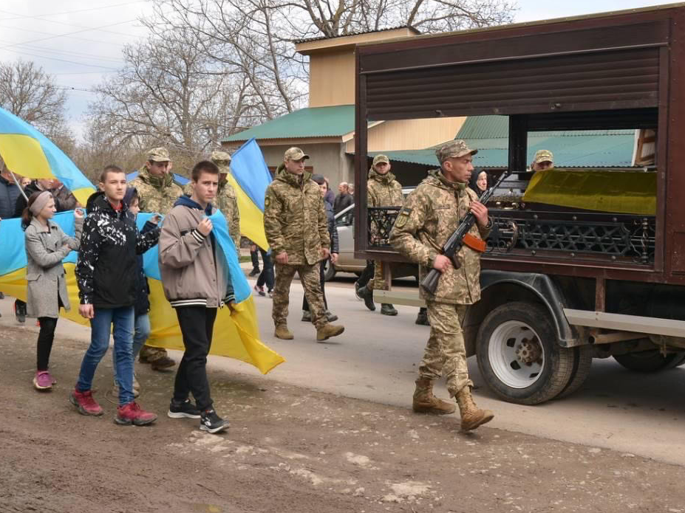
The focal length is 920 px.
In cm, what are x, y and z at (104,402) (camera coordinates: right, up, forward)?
(-197, -121, 758)

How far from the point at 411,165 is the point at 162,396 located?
60.4 feet

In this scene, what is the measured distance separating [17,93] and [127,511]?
5194cm

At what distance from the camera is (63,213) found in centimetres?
902

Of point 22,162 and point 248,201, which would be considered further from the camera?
point 248,201

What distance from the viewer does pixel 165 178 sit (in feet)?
30.4

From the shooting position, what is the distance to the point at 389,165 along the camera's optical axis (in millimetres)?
11178

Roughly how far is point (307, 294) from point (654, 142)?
411 cm

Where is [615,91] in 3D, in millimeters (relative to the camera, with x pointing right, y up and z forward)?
(2029, 1234, 7016)

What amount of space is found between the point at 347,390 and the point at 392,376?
797 mm

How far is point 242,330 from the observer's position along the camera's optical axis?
7.66m

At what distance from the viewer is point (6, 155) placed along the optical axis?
360 inches

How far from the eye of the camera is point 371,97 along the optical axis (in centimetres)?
863

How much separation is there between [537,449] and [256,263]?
478 inches

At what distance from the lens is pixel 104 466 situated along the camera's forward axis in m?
5.85

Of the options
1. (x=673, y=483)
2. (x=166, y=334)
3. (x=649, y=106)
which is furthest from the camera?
(x=166, y=334)

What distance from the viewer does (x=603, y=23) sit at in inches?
277

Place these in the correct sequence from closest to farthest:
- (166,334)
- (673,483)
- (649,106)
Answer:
1. (673,483)
2. (649,106)
3. (166,334)

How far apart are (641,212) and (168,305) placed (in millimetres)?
4070

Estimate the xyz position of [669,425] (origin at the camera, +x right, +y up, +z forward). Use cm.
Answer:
(246, -127, 720)

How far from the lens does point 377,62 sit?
853 centimetres

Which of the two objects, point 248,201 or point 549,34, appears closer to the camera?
point 549,34

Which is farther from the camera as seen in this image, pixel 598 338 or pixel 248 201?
pixel 248 201
